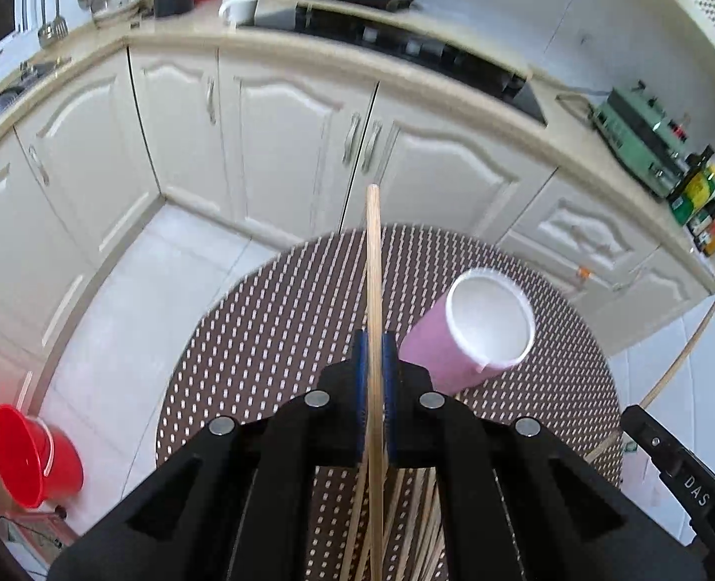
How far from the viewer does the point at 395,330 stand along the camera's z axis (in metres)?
0.313

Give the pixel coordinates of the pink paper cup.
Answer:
[472,334]

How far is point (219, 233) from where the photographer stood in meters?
1.125

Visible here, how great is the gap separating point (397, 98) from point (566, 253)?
564mm

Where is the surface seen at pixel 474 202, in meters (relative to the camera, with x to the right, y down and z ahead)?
(0.270, -0.200, 0.653)

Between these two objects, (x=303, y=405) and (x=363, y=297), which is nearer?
(x=303, y=405)

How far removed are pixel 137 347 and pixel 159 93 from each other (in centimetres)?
82.2

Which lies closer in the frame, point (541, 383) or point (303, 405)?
point (303, 405)

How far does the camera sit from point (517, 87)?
571 millimetres

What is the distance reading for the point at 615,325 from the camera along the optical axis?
803 mm

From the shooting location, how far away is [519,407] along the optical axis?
0.956ft

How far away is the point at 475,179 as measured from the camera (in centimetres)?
60.1

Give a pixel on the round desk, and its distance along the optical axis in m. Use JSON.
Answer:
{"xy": [272, 334], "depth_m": 0.287}

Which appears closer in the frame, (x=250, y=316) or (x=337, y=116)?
(x=250, y=316)

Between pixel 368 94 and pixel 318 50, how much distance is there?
0.458 ft

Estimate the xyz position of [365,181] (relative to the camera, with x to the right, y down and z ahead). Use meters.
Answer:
(0.019, -0.263, 0.712)

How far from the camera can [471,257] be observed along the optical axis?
1.258ft

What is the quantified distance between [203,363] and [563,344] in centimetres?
42.6

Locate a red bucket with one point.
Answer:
(33,454)

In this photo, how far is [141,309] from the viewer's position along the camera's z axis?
0.916 meters
